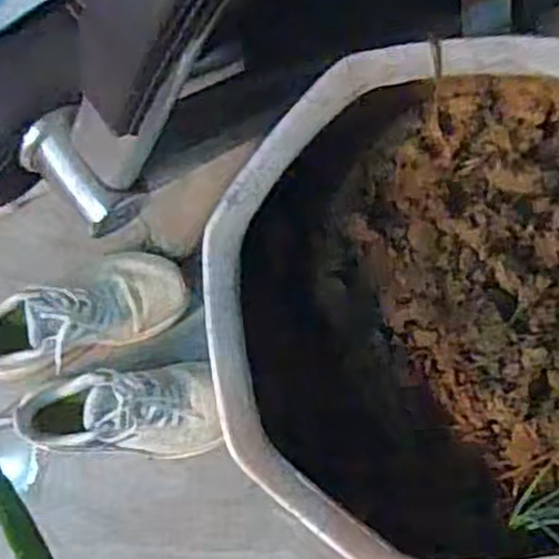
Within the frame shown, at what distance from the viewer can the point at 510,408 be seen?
0.56m

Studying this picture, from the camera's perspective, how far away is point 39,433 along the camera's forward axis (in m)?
0.88

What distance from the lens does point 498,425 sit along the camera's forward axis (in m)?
0.56

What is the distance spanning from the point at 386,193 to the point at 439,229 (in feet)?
0.16

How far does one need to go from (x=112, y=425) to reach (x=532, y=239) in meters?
0.53

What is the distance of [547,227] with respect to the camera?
565mm

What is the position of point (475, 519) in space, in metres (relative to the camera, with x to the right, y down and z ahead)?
(0.143, 0.175, 0.553)

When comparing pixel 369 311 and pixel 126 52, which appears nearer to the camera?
pixel 126 52

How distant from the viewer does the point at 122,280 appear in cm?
93.2

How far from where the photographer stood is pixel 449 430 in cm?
56.8

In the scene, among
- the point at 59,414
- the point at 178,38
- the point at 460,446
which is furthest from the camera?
the point at 59,414

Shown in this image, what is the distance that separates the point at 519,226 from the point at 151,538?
630 mm

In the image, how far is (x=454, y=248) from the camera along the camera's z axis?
0.57 m

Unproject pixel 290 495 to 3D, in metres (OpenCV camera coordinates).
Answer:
(0.007, 0.142, 0.501)

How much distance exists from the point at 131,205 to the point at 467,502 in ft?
1.12

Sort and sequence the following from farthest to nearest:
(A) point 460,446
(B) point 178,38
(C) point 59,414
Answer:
(C) point 59,414 → (A) point 460,446 → (B) point 178,38

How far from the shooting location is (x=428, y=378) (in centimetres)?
57.9

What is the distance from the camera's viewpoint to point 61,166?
608 millimetres

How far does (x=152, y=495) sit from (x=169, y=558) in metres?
0.09

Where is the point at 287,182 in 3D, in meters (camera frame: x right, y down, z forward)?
(0.007, -0.073, 0.602)

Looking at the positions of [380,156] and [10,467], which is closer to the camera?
[380,156]

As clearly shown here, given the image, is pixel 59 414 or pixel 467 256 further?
pixel 59 414

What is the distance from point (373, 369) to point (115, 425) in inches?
15.55
